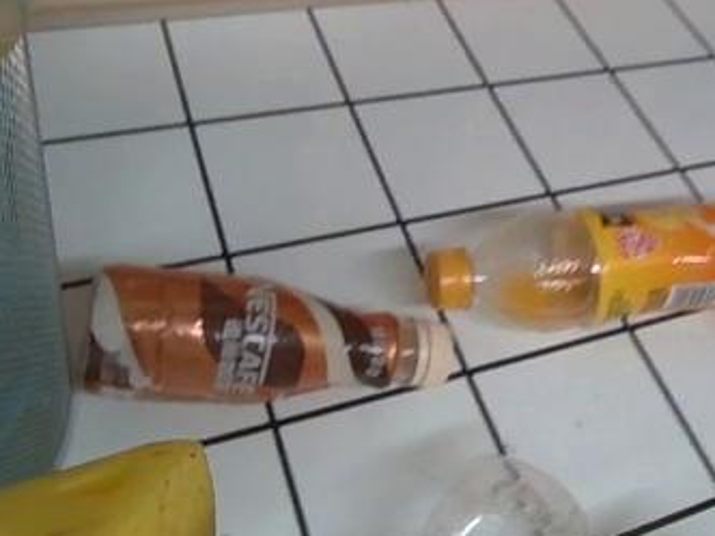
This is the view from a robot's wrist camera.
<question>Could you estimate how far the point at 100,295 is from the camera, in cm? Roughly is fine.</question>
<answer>37 cm</answer>
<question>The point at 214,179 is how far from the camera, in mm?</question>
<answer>497 mm</answer>
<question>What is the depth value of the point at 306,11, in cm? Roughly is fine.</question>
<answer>60 cm</answer>
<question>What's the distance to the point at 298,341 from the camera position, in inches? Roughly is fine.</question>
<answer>15 in</answer>
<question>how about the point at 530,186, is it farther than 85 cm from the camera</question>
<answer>No</answer>
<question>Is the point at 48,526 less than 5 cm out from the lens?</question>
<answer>No</answer>
